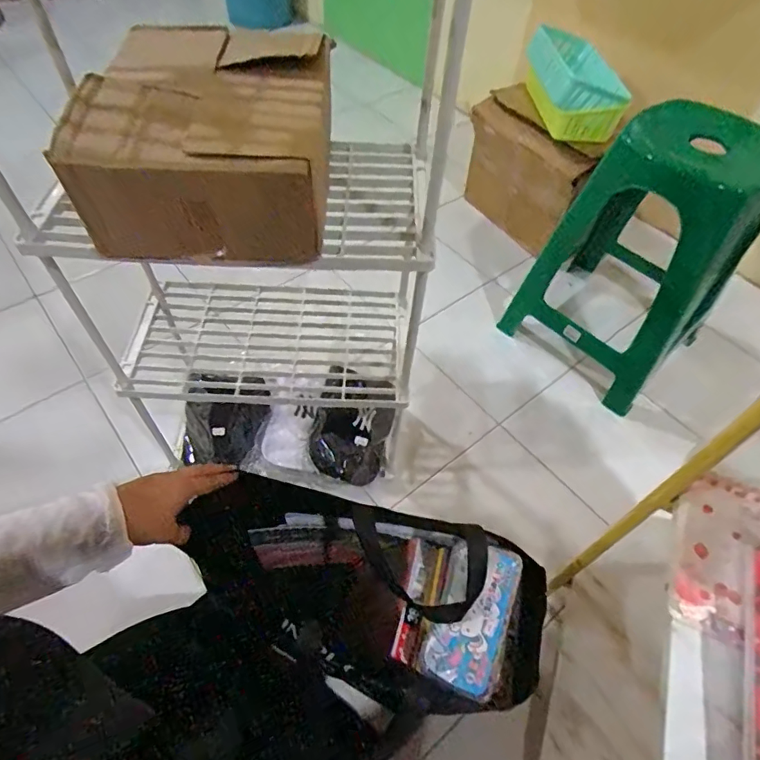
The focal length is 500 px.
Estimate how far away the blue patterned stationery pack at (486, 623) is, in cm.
56.6
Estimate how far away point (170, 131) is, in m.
0.436
